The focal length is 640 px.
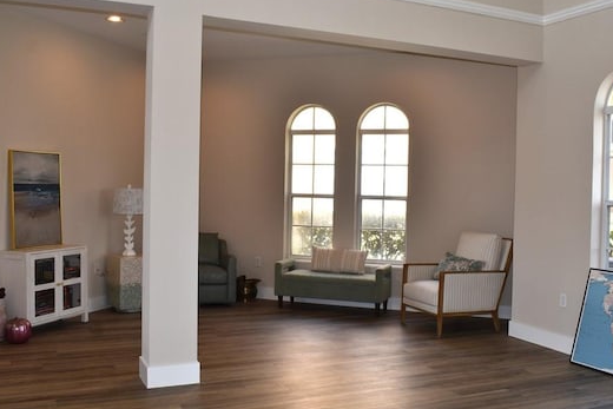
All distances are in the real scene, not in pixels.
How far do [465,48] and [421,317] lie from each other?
2.94 meters

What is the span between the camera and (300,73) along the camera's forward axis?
767 centimetres

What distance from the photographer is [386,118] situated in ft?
24.4

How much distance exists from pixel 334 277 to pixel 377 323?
2.64 ft

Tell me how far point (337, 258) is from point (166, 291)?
3.25 metres

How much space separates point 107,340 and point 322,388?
2.24m

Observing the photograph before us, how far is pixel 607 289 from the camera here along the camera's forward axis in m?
4.94

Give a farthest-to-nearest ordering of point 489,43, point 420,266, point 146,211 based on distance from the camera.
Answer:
point 420,266, point 489,43, point 146,211

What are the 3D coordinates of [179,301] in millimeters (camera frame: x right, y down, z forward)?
(-864, 660, 4371)

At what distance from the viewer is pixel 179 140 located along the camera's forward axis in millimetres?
4317

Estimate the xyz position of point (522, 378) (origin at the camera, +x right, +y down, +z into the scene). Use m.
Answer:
(1.59, 1.28, 4.66)

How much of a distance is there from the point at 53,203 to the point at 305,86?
3154 mm

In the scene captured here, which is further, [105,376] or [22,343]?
[22,343]

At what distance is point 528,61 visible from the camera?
5660 millimetres

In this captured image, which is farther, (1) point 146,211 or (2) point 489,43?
(2) point 489,43

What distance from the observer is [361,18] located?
4815 mm

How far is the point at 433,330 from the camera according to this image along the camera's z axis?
20.4 ft

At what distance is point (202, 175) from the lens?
8.09 meters

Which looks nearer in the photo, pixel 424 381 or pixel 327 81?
pixel 424 381

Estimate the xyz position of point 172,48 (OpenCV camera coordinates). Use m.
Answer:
(-0.90, -1.04, 4.28)

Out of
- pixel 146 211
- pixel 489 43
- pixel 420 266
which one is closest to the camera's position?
pixel 146 211

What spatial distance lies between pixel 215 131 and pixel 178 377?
4226mm

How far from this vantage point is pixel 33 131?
6.10 meters
